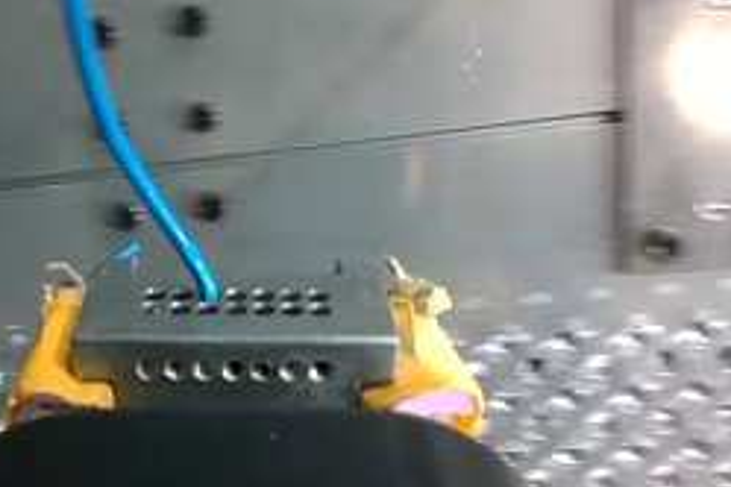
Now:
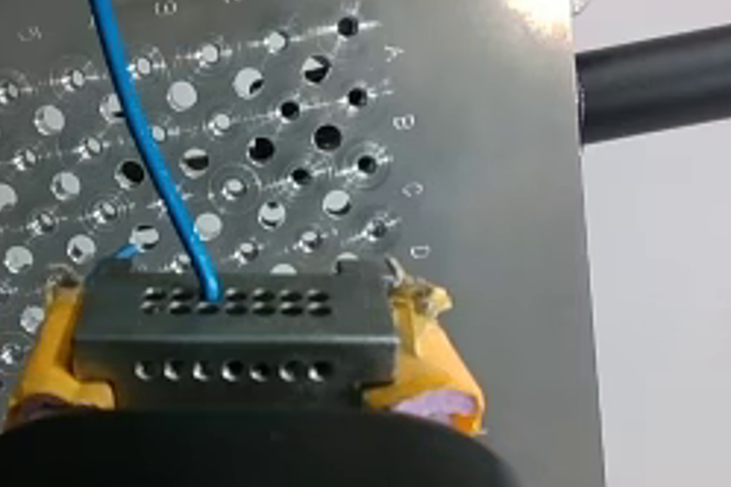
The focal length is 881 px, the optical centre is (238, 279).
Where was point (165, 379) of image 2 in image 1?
moved
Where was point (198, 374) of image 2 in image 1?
moved
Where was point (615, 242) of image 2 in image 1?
out of view
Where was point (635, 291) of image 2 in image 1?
out of view
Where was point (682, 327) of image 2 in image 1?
out of view
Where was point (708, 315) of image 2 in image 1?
out of view
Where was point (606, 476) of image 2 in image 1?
out of view
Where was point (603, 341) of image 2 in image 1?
out of view
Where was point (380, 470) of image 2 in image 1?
on the gripper
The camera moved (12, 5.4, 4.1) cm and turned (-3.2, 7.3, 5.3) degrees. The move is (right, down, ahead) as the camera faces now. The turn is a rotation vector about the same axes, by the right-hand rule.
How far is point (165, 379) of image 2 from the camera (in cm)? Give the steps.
Same point in image 1: it moved, so can't triangulate
Depth ~ 12.1 cm
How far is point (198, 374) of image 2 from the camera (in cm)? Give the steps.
Same point in image 1: it moved, so can't triangulate
Depth ~ 12.0 cm
